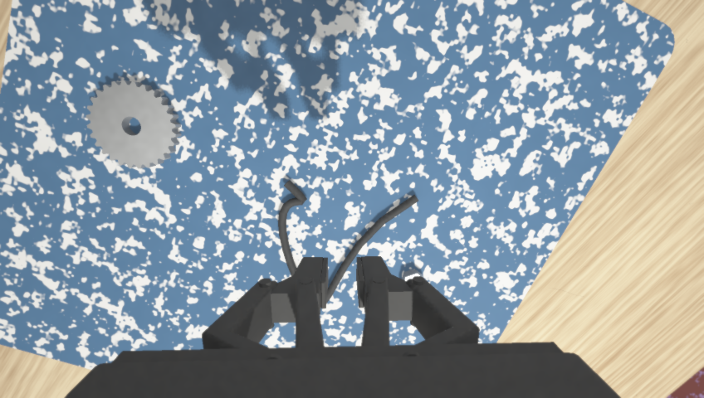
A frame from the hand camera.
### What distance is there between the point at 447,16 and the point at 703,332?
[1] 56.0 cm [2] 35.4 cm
[2] 35.4 cm

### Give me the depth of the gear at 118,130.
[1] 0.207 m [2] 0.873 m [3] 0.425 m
[1] 0.207 m

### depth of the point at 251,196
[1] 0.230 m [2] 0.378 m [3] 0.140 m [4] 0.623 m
[1] 0.230 m

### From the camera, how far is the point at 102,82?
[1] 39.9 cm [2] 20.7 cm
[2] 20.7 cm

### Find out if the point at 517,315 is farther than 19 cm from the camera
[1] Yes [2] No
[1] Yes

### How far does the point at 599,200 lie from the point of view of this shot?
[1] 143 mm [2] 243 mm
[2] 243 mm

